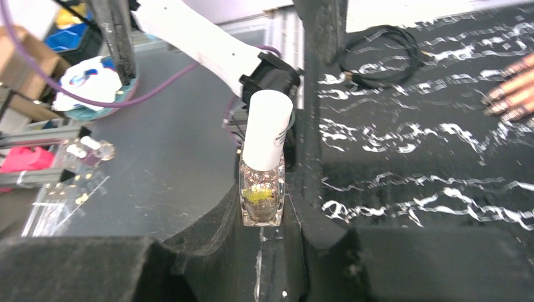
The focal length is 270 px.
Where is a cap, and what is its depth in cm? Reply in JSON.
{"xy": [271, 104], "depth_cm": 9.9}
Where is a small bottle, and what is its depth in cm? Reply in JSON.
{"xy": [262, 165], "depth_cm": 11.3}
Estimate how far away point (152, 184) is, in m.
0.53
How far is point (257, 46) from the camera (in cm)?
61.6
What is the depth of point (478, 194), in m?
0.38
